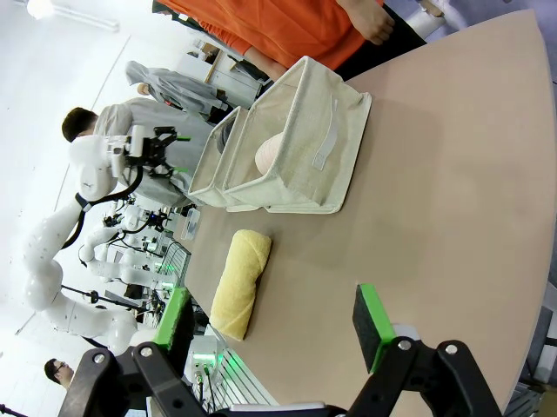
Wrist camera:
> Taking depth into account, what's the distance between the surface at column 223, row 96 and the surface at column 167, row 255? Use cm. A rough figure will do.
Close to 155 cm.
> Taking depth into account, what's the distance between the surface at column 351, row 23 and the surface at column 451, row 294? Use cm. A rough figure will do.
Close to 69 cm.
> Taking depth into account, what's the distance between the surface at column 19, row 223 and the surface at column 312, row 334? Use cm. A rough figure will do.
Close to 531 cm.
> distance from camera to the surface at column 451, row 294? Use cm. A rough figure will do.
Close to 27 cm.
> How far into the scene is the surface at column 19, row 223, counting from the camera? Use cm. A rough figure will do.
I'd estimate 377 cm.
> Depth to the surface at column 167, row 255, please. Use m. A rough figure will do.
It's roughly 2.75 m from the lens.
